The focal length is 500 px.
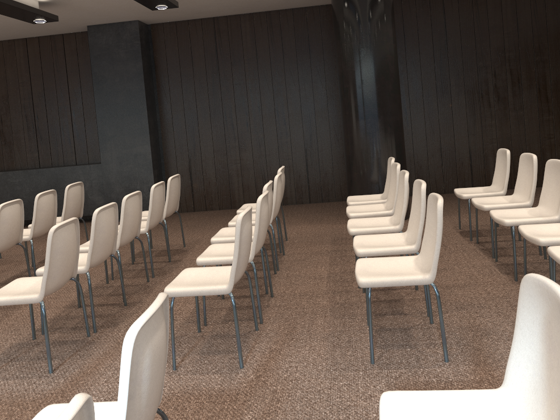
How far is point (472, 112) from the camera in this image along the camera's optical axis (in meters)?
7.59

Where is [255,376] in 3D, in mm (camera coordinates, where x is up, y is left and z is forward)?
(-928, 138, 3005)

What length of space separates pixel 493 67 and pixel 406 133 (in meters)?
1.67

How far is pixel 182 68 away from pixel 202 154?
1.44 metres

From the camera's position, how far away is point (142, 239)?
21.9 feet

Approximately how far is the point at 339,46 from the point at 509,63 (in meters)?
3.06

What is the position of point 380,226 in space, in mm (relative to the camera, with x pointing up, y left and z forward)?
(-131, -853, 4266)

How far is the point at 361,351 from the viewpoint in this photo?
10.4ft

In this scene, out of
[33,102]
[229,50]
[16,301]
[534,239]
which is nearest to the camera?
[16,301]

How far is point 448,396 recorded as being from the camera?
178 cm

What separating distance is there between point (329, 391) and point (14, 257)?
5.08 metres

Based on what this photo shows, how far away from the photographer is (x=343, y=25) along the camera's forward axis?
5.97 meters

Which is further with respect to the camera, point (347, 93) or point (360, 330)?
point (347, 93)

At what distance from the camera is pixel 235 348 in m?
3.37

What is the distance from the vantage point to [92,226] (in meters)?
3.74

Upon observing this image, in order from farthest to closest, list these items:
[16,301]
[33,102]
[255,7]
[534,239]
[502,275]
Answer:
[33,102]
[255,7]
[502,275]
[534,239]
[16,301]

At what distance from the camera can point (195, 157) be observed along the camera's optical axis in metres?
8.19

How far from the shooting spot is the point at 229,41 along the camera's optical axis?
7758 millimetres

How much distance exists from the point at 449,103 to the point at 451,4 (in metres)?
1.52

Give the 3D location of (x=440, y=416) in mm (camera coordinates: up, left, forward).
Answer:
(-651, -513, 1704)

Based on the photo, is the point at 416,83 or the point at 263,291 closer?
the point at 263,291

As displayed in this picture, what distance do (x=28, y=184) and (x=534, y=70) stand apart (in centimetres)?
826

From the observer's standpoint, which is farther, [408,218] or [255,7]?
[255,7]
